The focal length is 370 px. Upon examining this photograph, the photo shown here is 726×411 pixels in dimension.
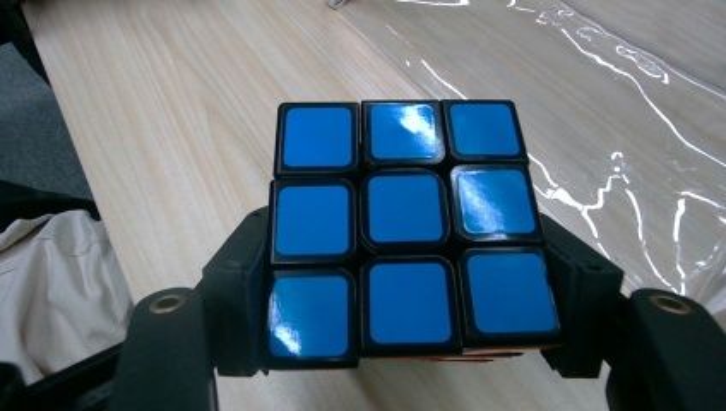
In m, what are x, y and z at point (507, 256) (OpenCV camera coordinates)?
(0.030, 0.010, 0.076)

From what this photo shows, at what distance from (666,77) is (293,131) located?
0.204 m

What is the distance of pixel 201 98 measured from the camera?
201 millimetres

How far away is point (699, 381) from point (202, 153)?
0.189 meters

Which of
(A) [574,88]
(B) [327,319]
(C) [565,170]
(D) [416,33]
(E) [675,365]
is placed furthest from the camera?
(D) [416,33]

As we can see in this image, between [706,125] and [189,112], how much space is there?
10.03 inches

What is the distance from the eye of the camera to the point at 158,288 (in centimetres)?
15.3

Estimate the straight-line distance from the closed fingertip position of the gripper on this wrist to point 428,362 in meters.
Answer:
0.057

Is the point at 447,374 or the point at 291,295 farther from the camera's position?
the point at 447,374

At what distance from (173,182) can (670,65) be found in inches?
10.14

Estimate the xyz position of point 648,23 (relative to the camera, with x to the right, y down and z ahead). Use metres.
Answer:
(0.160, -0.102, 0.207)

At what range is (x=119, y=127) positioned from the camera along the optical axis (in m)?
0.194

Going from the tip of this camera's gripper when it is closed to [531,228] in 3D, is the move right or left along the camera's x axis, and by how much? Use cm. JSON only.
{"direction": "right", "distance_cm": 2.7}

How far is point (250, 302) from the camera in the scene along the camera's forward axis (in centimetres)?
6.8

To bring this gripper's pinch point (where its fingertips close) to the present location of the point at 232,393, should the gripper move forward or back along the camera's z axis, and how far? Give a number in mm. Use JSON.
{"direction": "forward", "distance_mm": 20}

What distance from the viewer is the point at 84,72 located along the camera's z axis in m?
0.215

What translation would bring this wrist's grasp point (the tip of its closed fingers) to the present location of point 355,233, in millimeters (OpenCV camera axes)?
(-10, -1, -34)

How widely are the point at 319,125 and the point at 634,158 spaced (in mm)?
156

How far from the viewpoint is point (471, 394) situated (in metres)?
0.129

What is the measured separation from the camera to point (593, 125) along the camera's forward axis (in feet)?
0.583

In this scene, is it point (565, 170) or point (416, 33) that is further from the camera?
point (416, 33)

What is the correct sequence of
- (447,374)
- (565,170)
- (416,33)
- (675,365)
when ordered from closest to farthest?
(675,365)
(447,374)
(565,170)
(416,33)

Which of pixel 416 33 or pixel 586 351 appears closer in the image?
pixel 586 351

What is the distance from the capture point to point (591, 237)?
15.2cm

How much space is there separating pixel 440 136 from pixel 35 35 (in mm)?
282

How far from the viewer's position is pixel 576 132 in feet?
0.578

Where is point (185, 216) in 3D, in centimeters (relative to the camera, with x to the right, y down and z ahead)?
(-8.0, 0.5, 16.8)
